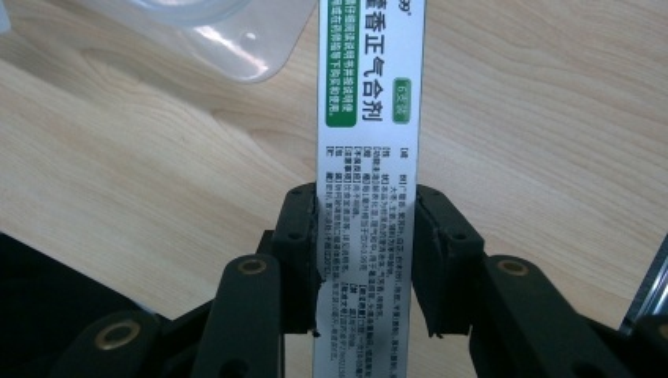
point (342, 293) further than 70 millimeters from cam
yes

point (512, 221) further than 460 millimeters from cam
no

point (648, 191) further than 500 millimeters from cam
no

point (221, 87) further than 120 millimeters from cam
yes

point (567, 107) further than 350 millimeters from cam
no

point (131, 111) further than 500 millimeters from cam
no

